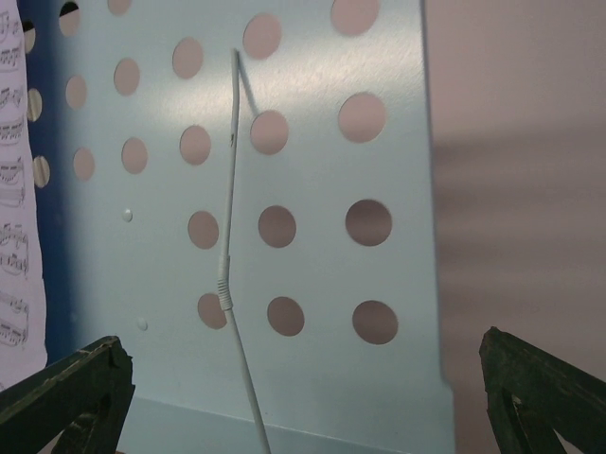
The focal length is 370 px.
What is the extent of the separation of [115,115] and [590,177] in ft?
0.76

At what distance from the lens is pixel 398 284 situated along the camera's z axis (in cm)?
15.1

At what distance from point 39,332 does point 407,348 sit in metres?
0.22

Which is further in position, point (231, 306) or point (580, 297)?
point (231, 306)

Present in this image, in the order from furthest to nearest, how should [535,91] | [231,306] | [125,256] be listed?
[125,256] > [231,306] > [535,91]

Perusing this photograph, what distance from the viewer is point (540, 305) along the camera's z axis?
0.15 meters

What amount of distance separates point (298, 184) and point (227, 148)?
0.139 ft

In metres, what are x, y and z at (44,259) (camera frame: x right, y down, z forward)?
(-0.176, 0.021, 0.247)

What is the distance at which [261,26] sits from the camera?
166mm

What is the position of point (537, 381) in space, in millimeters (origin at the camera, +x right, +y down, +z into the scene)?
(46, 30, 72)

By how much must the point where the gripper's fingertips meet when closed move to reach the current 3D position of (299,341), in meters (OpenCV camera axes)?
(-0.003, 0.020, 0.078)

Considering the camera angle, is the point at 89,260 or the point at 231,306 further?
the point at 89,260

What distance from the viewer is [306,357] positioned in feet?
0.57

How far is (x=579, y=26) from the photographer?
135mm

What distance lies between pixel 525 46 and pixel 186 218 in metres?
0.17

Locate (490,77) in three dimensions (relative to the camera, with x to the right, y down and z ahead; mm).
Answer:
(75, -61, 148)

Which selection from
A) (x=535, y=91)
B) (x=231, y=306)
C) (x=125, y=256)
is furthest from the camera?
(x=125, y=256)

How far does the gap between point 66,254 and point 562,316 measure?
274 millimetres

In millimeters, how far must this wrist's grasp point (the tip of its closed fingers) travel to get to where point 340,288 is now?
68

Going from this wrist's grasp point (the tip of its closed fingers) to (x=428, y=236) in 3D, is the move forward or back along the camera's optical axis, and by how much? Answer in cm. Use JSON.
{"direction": "forward", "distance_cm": 4.9}

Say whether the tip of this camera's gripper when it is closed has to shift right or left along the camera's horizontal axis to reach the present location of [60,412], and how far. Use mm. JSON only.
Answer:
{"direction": "left", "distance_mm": 47}

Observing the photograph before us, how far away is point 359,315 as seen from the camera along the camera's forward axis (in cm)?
16.0

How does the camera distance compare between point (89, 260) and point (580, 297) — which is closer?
point (580, 297)

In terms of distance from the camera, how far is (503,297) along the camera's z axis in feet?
0.50

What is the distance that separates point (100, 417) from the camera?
8.3 centimetres

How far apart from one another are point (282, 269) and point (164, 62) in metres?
0.12

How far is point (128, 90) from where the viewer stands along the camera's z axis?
8.00 inches
